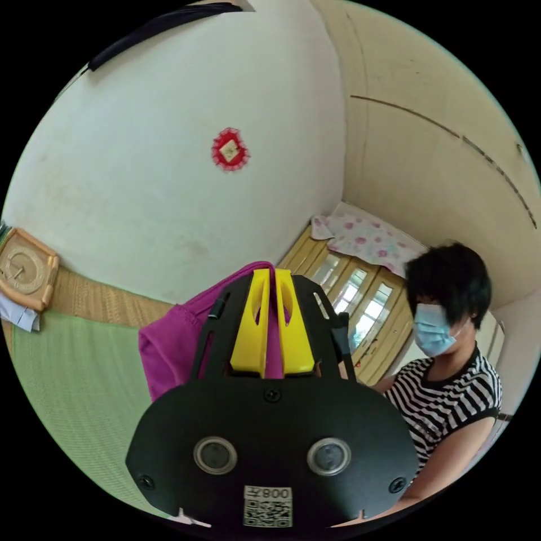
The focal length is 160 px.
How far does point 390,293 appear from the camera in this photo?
5.242 ft

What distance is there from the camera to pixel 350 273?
5.881 feet

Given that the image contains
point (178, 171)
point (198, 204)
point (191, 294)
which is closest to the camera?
point (178, 171)

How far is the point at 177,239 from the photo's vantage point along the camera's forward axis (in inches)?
31.94

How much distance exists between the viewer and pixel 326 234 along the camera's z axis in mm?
1888

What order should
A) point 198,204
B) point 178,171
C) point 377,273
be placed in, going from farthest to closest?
point 377,273 → point 198,204 → point 178,171

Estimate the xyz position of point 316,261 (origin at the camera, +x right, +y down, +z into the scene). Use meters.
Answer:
(0.537, -0.171, 1.891)

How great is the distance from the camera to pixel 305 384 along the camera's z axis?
0.05m

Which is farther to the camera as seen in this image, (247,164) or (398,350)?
(398,350)

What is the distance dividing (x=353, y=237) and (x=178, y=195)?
6.062ft

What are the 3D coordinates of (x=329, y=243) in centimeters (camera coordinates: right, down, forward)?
(69.4, -40.1, 186.4)

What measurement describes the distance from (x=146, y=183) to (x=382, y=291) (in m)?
2.26

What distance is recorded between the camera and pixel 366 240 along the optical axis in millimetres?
1722

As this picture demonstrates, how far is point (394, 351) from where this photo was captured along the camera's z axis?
140.0 centimetres

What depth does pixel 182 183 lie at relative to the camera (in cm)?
63.6

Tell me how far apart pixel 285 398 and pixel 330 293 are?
1.89 meters

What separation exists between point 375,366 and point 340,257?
1366 millimetres

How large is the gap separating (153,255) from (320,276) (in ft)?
5.53

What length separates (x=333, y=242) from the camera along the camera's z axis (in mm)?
1840

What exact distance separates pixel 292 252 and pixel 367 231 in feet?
3.36

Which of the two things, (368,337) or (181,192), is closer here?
(181,192)

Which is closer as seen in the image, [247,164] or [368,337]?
[247,164]

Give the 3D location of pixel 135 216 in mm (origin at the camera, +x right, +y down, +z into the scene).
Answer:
(-637, -277, 544)
